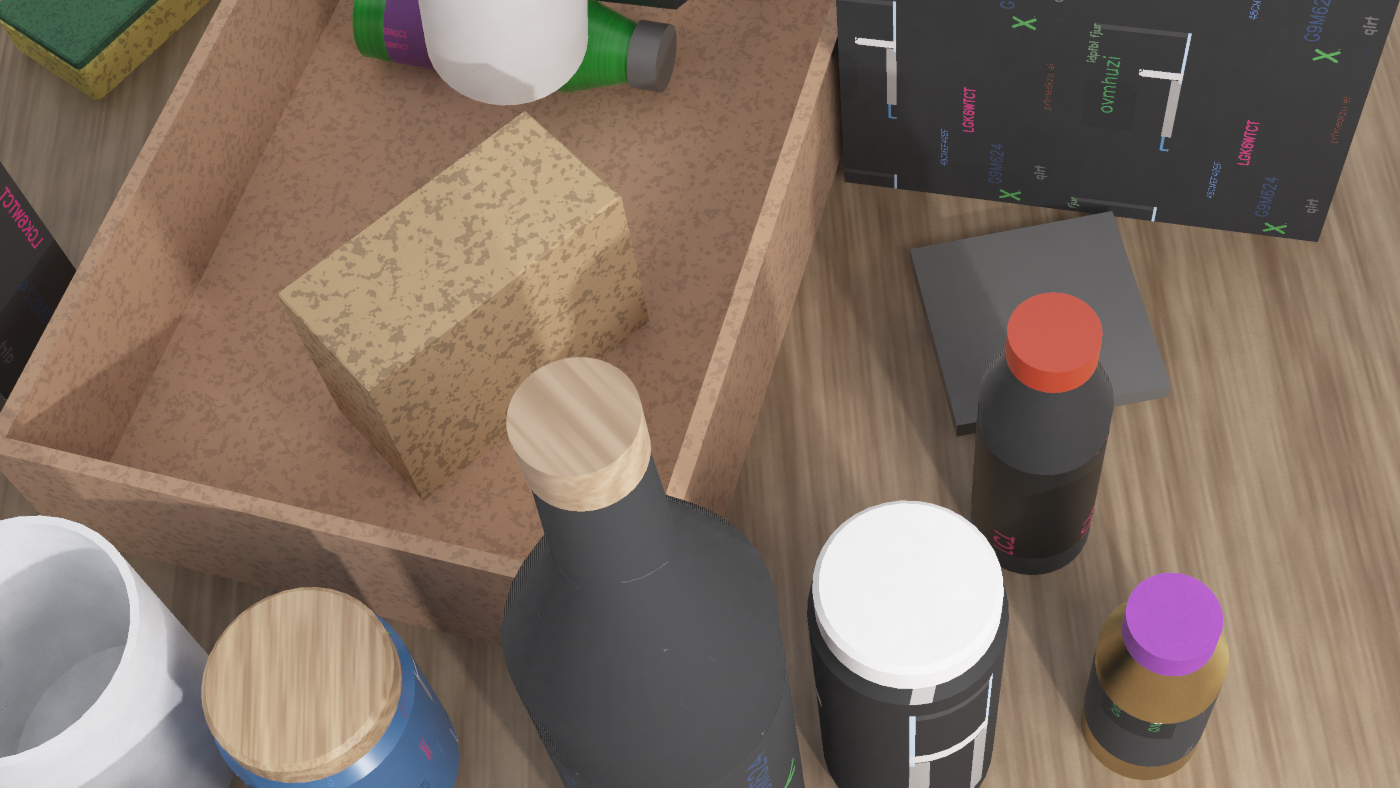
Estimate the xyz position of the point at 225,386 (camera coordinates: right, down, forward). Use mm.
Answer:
(-198, -3, 776)

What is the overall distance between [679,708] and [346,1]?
0.505m

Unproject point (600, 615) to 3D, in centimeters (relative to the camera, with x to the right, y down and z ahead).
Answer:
(-2.5, 5.5, 45.8)

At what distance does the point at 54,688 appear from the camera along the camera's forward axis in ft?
2.340

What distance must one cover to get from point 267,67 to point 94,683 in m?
0.282

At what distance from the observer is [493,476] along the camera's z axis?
74.2 centimetres

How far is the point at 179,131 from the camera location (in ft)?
2.501

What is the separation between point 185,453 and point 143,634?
0.165 m

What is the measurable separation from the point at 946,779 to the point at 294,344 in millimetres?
337

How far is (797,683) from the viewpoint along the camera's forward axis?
69.0 centimetres

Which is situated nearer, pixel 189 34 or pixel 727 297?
pixel 727 297

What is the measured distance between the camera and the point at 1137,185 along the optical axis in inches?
29.77

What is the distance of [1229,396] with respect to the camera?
2.400 ft

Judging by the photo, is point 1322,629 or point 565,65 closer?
point 1322,629

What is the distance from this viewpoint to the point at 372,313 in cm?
67.8

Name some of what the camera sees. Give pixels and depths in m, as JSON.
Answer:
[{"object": "bottle", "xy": [1042, 435], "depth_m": 0.613}, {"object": "jar", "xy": [907, 648], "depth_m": 0.539}]

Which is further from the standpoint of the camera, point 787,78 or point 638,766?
point 787,78

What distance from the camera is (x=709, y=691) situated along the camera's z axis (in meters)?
0.482
